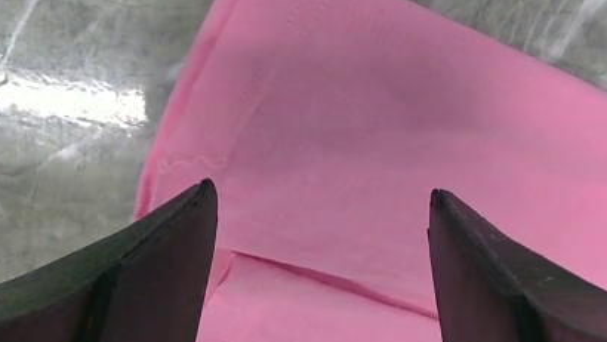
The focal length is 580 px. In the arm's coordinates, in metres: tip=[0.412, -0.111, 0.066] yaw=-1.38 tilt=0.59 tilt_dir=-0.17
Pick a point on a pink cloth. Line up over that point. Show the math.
Pink cloth: at (502, 165)
Spot straight below the gripper: (293, 134)
Gap right in the image ≈ 0.078 m
Gap up in the image ≈ -0.018 m
Image right, in the arm's axes = (cos(yaw), sin(yaw)) = (cos(-1.38), sin(-1.38)) = (0.190, -0.982)
Image up, in the arm's axes = (-sin(yaw), cos(yaw)) = (0.982, 0.190)
Move = gap right × image right + gap up × image up = 0.078 × (0.190, -0.982) + (-0.018) × (0.982, 0.190) = (-0.003, -0.080) m
Goal = tip + move = (0.412, -0.111) + (-0.003, -0.080) = (0.409, -0.191) m
Distance to move = √((-0.003)² + (-0.080)²) = 0.080 m
Lined up before the move (within 0.02 m)? 0.080 ≥ 0.02, so no
